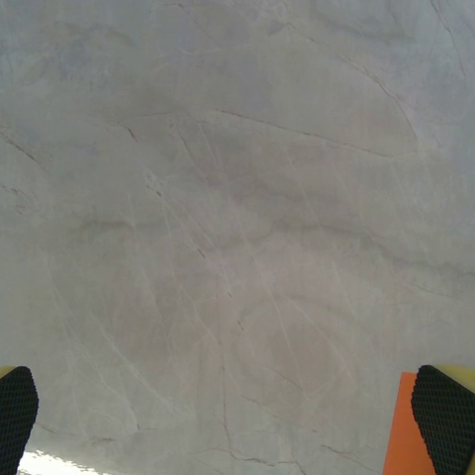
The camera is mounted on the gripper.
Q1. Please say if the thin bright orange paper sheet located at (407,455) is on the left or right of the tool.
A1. right

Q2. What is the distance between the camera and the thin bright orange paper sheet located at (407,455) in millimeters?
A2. 212

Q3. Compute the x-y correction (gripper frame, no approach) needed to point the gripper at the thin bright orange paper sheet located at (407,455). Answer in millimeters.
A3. 103 right, then 128 down

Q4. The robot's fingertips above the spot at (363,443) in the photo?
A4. yes

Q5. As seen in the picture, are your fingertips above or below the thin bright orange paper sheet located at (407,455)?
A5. above

